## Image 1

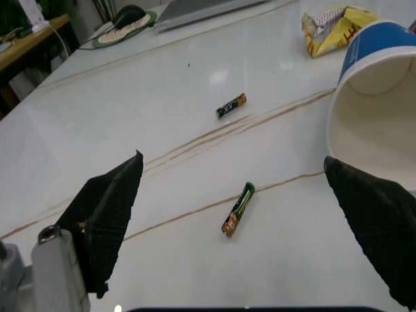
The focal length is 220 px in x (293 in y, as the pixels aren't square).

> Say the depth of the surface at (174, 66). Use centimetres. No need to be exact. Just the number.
43
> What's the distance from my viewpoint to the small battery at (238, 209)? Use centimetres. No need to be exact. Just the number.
19
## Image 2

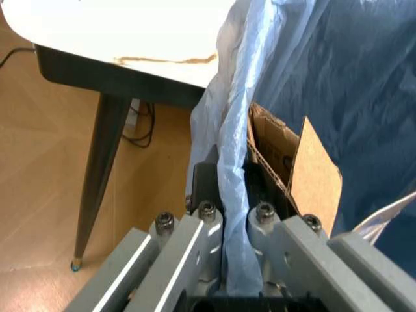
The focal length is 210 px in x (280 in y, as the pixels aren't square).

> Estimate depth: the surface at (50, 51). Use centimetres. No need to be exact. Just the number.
19
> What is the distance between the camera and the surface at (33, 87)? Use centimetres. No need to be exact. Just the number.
88
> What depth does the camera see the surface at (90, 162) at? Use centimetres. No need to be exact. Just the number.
40
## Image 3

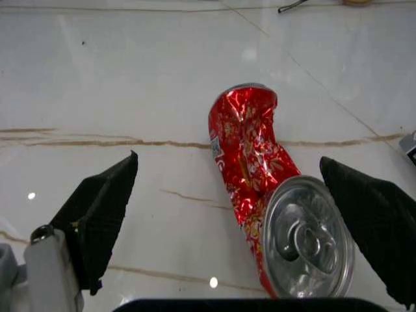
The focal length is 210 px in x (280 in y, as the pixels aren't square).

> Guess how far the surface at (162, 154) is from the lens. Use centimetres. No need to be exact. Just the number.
20
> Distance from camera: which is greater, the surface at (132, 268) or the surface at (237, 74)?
surface at (237, 74)
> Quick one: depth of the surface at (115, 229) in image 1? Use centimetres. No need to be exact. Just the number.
9
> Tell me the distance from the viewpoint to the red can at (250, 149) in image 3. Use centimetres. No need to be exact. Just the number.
15
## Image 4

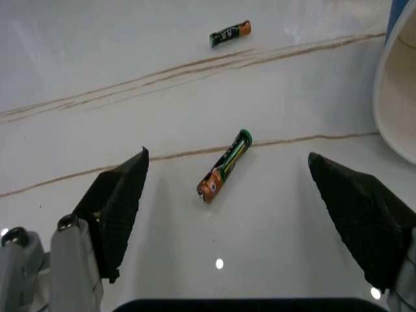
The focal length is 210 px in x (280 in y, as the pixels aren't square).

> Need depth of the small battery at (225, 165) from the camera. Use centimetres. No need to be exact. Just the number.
12
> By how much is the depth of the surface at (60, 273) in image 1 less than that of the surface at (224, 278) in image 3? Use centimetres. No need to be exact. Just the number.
7
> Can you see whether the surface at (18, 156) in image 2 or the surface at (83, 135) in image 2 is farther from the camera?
surface at (83, 135) in image 2
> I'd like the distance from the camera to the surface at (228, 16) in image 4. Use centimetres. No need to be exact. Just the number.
25
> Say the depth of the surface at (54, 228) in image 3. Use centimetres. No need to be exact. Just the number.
7
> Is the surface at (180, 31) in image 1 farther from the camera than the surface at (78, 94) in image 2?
no
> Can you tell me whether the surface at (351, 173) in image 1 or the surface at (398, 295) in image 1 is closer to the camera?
surface at (398, 295) in image 1
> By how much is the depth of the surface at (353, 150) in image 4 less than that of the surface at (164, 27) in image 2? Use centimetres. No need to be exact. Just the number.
6
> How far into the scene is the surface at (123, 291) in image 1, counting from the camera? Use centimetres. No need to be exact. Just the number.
19
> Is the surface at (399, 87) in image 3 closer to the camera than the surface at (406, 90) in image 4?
no
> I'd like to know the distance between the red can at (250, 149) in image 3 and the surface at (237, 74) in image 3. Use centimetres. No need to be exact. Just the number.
14
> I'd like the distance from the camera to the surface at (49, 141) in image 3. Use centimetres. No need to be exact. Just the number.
23
